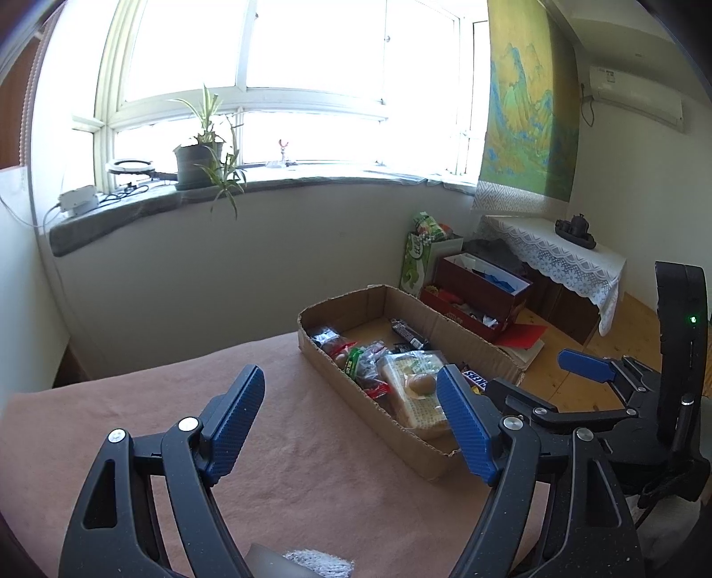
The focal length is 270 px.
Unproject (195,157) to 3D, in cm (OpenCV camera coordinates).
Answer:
(-37.6, -33.5, 52.3)

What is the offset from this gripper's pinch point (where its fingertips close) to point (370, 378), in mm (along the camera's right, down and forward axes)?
(22, 55, 156)

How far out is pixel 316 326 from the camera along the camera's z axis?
14.67 inches

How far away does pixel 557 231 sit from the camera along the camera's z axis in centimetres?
100.1

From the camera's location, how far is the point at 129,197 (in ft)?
1.782

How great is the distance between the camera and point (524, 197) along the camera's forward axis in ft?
3.916

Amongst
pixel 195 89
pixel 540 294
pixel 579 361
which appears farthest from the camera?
pixel 540 294

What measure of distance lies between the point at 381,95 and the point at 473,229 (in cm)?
106.0

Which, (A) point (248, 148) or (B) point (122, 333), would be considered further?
(A) point (248, 148)

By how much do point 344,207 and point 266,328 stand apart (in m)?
0.441

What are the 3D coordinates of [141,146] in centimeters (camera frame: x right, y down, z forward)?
(-100.9, -72.3, 87.7)

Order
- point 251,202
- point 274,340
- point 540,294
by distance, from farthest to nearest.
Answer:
point 540,294
point 251,202
point 274,340

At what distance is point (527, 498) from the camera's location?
0.042 meters

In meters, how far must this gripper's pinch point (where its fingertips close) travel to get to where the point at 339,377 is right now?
0.157

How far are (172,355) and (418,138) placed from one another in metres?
1.872

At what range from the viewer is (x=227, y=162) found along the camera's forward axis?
46.5 cm

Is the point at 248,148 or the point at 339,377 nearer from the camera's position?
the point at 339,377

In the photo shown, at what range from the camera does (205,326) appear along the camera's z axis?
0.707m

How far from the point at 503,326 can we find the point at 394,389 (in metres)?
0.661

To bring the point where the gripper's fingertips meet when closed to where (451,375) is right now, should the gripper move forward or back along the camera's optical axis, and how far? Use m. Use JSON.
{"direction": "back", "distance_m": 0.027}

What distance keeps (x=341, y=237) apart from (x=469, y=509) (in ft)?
2.484

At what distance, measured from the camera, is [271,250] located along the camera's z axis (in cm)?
72.4

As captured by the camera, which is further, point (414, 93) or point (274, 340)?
point (414, 93)

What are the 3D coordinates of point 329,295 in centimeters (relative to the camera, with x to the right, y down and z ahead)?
(-6.8, -0.1, 90.1)

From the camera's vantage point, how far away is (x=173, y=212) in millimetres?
535

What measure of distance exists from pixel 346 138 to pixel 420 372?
150.4 cm

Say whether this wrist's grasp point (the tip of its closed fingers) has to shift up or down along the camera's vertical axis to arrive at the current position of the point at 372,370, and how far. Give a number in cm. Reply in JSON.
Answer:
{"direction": "down", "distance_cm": 4.8}
